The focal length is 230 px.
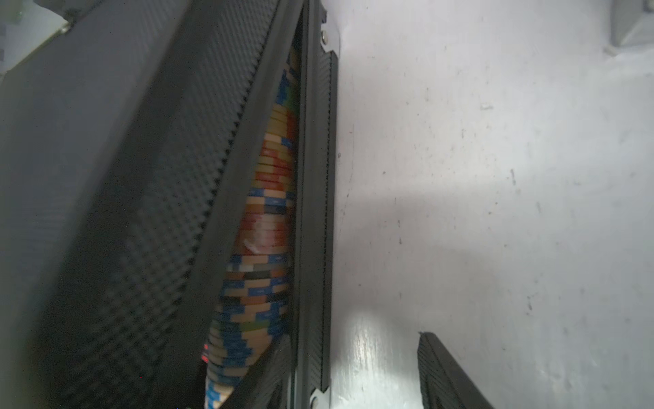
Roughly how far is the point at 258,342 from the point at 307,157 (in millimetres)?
79

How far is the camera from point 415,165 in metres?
0.113

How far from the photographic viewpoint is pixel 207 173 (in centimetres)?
6.2

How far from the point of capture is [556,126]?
91mm

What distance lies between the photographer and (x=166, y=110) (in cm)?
5.5

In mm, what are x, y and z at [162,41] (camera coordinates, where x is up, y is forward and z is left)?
(41, 60, 44)

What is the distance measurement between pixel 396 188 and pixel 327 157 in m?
0.039

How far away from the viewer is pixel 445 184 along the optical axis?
10.7 cm

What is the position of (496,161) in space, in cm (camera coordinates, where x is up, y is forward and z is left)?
(1.9, 9.9, -7.2)

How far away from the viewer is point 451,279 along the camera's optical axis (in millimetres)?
103

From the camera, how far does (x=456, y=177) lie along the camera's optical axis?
0.105 m

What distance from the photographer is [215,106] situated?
2.53 inches

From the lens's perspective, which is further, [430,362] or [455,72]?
[455,72]

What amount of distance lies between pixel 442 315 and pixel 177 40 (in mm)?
132

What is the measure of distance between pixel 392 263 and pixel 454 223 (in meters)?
0.033

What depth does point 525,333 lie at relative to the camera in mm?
91

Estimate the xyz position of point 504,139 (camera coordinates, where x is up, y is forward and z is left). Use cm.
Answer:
(2.7, 9.8, -7.5)

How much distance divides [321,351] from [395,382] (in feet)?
0.124

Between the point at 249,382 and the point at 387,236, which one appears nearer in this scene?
the point at 249,382

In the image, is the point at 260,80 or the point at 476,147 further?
the point at 476,147

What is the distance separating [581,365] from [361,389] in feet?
0.291
